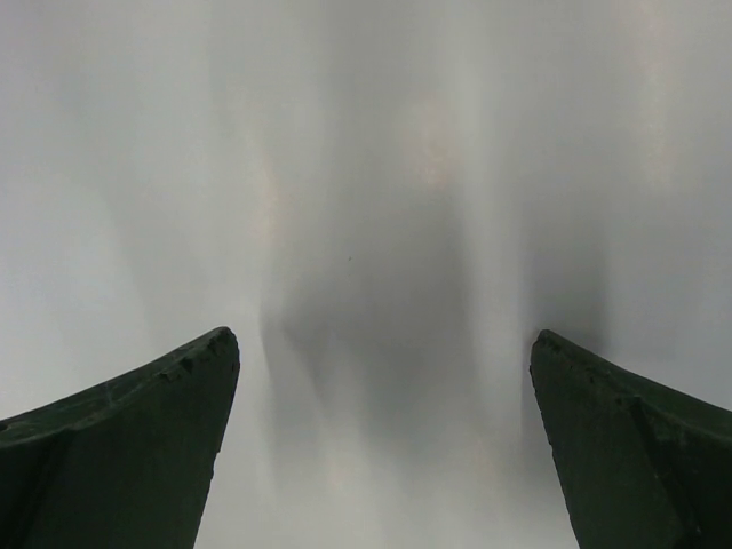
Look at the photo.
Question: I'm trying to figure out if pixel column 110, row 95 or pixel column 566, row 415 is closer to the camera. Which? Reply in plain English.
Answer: Weighing pixel column 110, row 95 against pixel column 566, row 415 for camera distance, the nearer is pixel column 566, row 415.

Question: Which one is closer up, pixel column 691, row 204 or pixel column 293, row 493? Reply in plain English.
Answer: Between pixel column 691, row 204 and pixel column 293, row 493, the one that comes first in depth is pixel column 691, row 204.

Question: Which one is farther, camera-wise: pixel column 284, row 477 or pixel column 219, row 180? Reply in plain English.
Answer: Of the pair pixel column 284, row 477 and pixel column 219, row 180, the one farther out is pixel column 284, row 477.

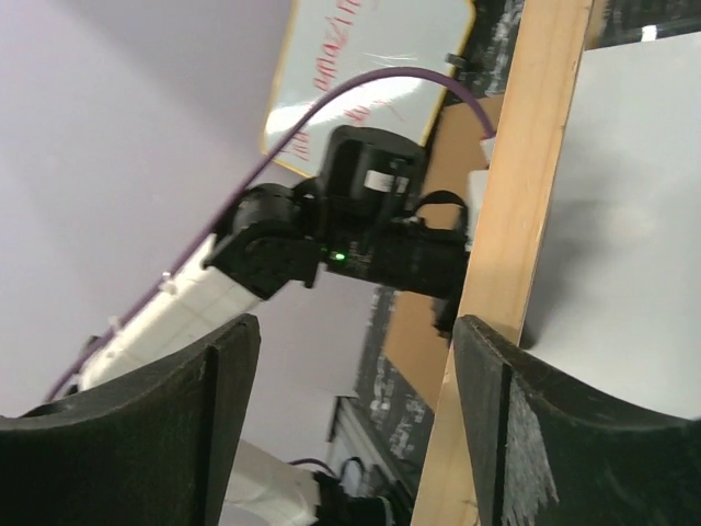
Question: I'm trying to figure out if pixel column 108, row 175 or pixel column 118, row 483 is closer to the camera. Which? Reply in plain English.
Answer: Weighing pixel column 108, row 175 against pixel column 118, row 483 for camera distance, the nearer is pixel column 118, row 483.

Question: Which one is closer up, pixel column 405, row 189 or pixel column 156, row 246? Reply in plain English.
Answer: Between pixel column 405, row 189 and pixel column 156, row 246, the one that comes first in depth is pixel column 405, row 189.

